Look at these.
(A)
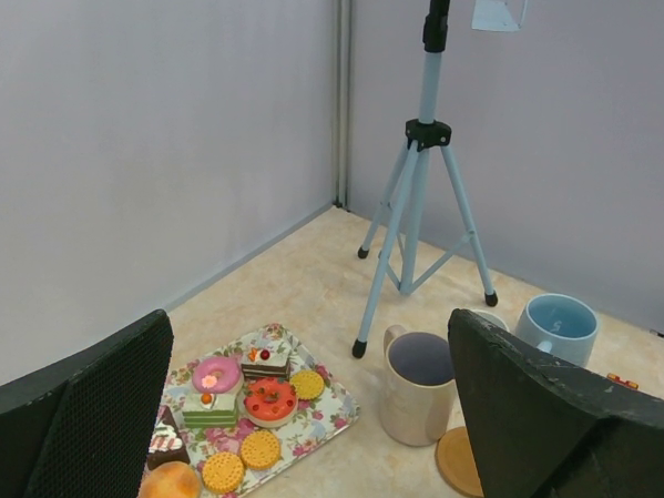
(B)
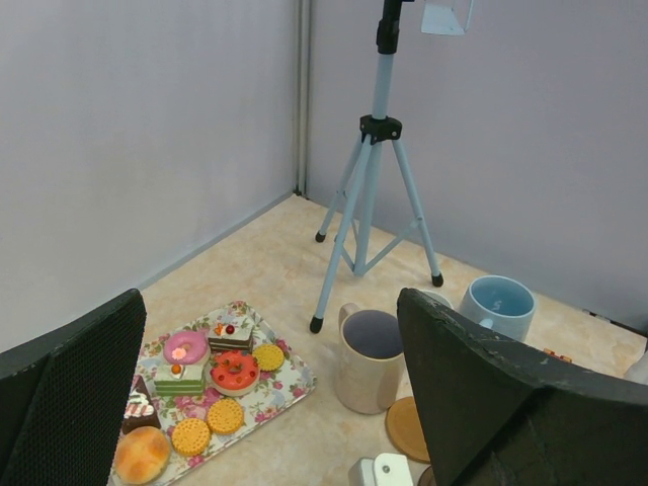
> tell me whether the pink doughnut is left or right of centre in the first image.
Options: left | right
left
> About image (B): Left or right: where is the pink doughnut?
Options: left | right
left
